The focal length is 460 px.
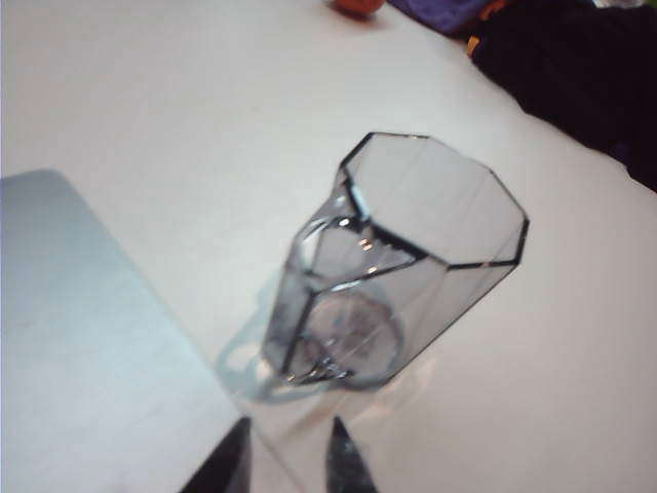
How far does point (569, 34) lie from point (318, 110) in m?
0.34

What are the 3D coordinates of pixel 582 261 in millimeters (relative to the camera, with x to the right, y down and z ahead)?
(195, 11, 373)

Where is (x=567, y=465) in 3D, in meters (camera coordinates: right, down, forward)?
(0.118, 0.112, 0.239)

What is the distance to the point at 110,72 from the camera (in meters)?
0.35

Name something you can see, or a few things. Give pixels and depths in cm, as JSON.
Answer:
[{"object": "cup", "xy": [411, 258], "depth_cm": 15.9}]

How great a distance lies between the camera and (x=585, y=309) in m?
0.33

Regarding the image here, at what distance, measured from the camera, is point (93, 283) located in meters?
0.20

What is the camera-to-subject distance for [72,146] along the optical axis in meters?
0.28

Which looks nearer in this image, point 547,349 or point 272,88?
point 547,349

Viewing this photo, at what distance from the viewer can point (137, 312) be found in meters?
0.20

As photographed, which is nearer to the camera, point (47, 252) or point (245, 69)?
point (47, 252)

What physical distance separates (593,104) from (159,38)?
0.46 m

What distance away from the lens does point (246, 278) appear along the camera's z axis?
258 millimetres

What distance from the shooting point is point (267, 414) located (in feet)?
0.69

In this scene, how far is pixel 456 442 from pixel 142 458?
0.14 metres

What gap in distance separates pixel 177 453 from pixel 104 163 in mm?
188

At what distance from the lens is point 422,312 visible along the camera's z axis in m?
0.18

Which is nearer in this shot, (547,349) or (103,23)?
(547,349)
